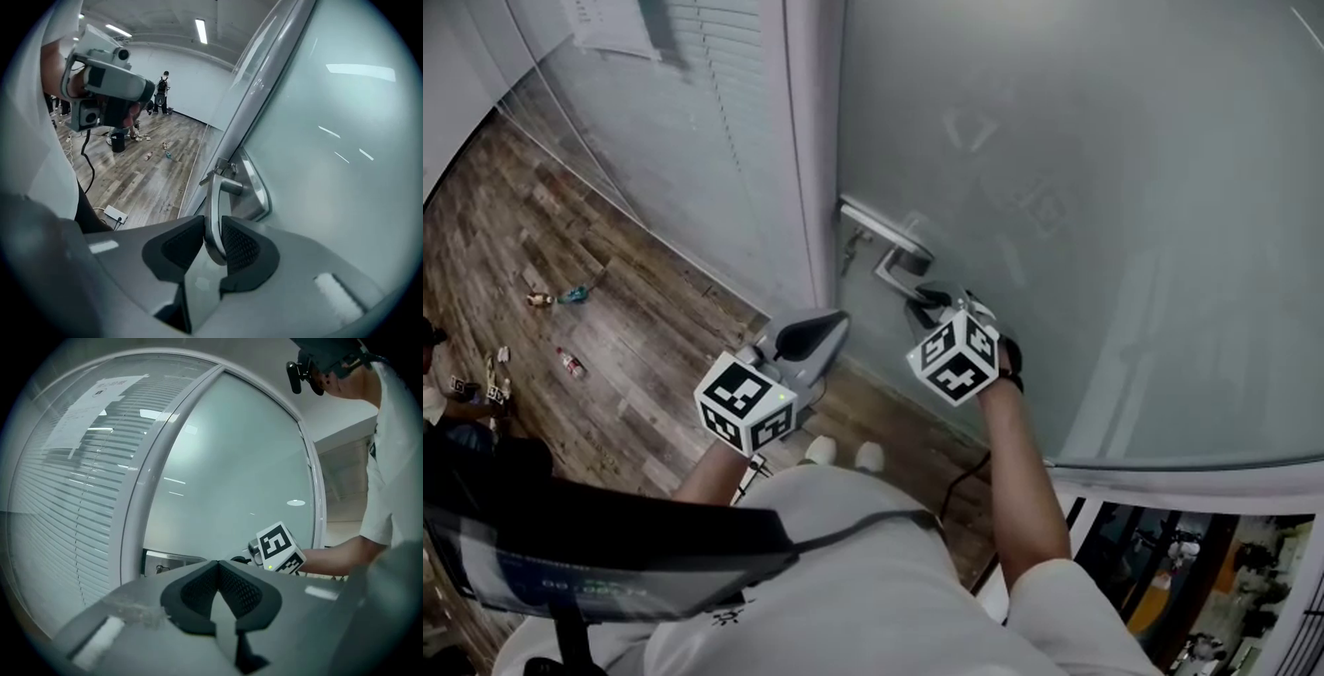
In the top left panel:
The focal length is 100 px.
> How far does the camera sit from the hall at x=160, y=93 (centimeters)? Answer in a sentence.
The range from the camera to the hall at x=160, y=93 is 271.7 centimeters.
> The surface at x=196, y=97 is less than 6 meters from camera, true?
yep
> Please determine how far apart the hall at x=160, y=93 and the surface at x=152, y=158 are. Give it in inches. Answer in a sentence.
The 3D distance between the hall at x=160, y=93 and the surface at x=152, y=158 comes to 108.4 inches.
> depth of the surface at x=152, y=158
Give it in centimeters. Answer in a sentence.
The camera sees the surface at x=152, y=158 at a depth of 150.5 centimeters.
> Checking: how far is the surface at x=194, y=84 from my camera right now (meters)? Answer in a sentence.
The surface at x=194, y=84 is at a depth of 3.036 meters.
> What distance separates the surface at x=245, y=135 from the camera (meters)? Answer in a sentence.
From the lens, the surface at x=245, y=135 is about 0.223 meters away.
